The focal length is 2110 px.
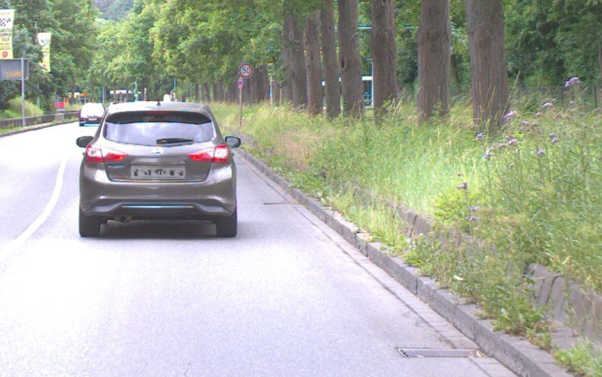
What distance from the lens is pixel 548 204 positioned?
15335 mm

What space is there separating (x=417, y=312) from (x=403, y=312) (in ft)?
0.35

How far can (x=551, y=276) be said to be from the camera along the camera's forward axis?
45.4 feet

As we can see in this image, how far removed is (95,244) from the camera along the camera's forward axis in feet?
74.8

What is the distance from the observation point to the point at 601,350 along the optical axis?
1082 cm

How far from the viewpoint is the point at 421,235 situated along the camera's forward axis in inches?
831

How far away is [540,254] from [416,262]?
4438mm

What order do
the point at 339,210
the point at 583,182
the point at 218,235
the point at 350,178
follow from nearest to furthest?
1. the point at 583,182
2. the point at 218,235
3. the point at 339,210
4. the point at 350,178

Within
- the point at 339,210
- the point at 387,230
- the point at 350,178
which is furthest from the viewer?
the point at 350,178

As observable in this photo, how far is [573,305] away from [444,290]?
2.91 meters

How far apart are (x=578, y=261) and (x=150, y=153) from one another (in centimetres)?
986

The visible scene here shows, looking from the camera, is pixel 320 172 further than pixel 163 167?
Yes

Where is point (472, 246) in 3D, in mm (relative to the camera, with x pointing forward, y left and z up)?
(15917, -1287, -430)

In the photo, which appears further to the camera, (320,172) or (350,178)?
(320,172)

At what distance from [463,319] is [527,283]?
143 centimetres

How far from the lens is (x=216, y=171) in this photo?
22.5 m

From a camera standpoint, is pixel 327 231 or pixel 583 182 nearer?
pixel 583 182

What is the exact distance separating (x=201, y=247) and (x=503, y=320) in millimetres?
9314

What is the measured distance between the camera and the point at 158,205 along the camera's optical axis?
73.1ft

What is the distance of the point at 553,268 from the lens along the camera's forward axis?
1427 cm

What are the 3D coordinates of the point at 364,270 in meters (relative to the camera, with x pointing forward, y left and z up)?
(19.52, -0.59, -0.75)

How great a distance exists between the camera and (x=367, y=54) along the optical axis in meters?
53.9

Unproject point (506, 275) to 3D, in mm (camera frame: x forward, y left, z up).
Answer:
(13852, -1343, -565)
